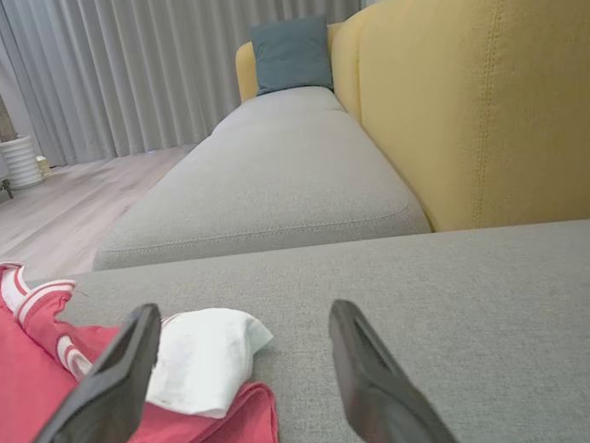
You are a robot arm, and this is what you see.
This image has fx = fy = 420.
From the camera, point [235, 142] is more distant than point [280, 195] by 0.51m.
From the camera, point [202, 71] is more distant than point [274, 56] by 0.96m.
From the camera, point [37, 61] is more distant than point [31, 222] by 1.45m.
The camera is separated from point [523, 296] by 0.31m.
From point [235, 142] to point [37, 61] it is 3.39m.
